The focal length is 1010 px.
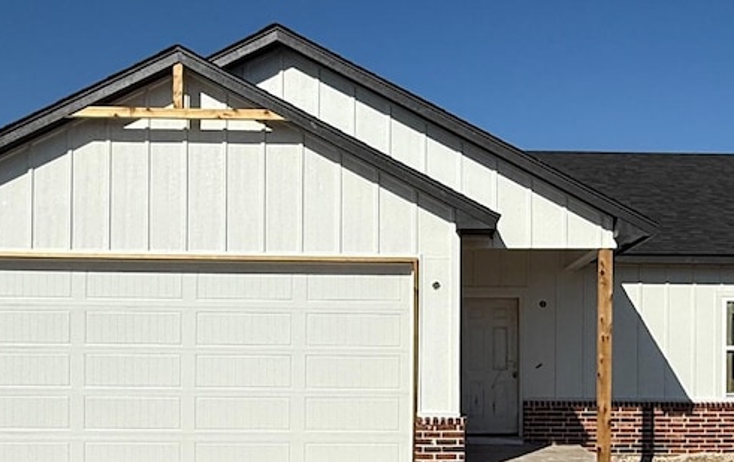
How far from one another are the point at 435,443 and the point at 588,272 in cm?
510

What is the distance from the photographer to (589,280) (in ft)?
50.9

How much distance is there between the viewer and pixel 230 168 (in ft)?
39.4

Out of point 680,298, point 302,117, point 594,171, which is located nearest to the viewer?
point 302,117

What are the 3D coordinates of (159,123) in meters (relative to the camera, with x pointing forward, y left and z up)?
(12.02, 2.37, 1.24)

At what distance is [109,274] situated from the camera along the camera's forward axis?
39.7 feet

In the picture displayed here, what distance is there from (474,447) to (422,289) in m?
3.87

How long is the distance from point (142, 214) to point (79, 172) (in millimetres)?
855

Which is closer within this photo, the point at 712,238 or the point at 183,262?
the point at 183,262

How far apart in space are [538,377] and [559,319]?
3.18ft

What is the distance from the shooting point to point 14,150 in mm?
11999

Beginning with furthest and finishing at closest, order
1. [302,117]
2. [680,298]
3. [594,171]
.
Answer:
[594,171], [680,298], [302,117]

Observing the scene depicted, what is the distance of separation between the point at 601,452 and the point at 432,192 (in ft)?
13.0

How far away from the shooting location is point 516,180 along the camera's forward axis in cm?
1285

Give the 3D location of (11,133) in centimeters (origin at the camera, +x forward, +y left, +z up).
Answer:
(1181, 393, 108)

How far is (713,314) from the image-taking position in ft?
50.2

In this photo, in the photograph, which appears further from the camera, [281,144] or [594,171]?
[594,171]

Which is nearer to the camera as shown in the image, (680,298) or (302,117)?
(302,117)

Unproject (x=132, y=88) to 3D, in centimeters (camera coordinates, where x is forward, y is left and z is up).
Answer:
(1198, 266, 162)

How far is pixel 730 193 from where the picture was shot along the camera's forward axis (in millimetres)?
17603

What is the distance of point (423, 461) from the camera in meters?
11.6

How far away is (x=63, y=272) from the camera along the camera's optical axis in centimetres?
1215

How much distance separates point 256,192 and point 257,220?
0.34 meters
